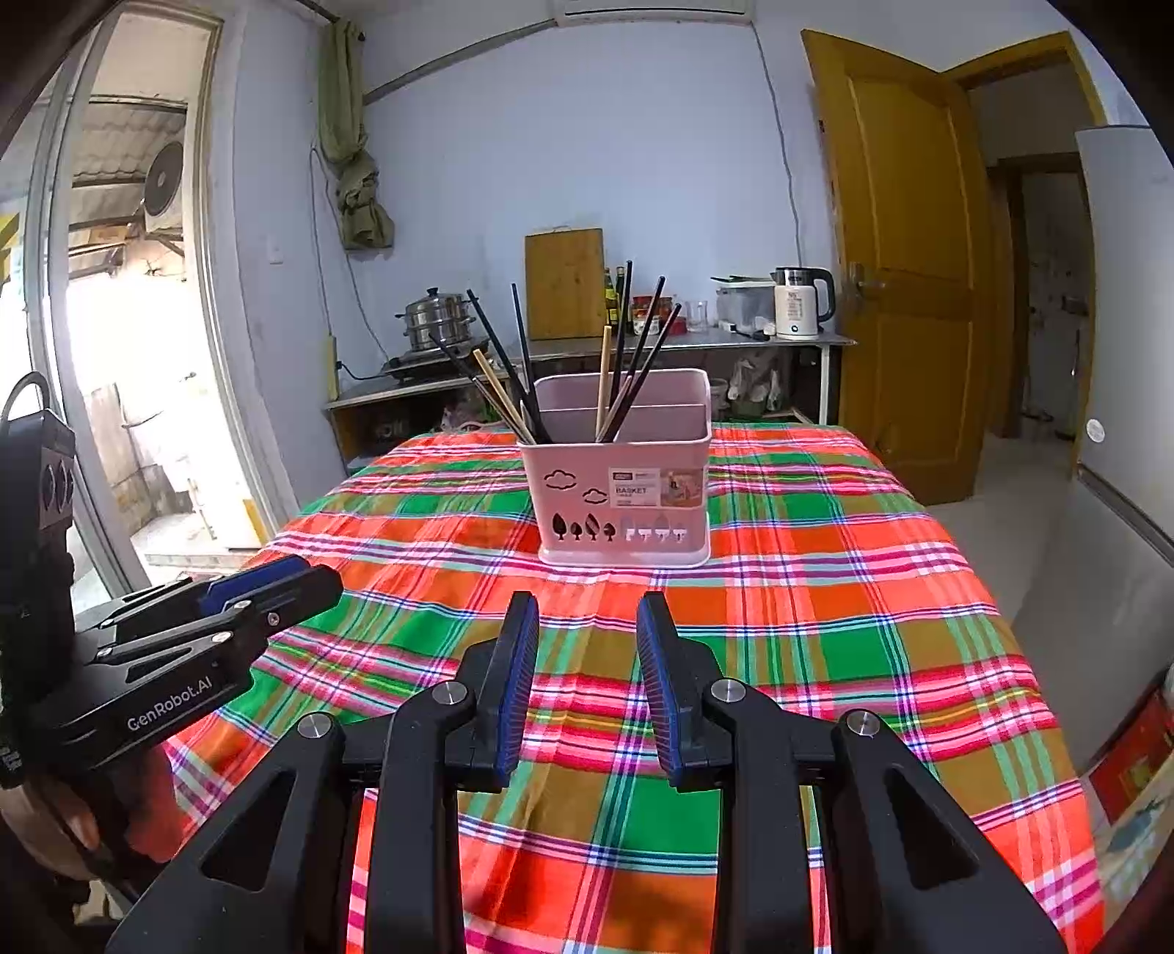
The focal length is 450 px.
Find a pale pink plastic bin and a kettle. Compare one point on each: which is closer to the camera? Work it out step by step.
Pale pink plastic bin: pixel (658, 459), depth ≈ 32.5 cm
Kettle: pixel (797, 299), depth ≈ 121.7 cm
Depths: 32.5 < 121.7
Closer to the camera: pale pink plastic bin
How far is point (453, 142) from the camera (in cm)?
141.8
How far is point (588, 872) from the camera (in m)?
0.15
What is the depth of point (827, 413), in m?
1.39
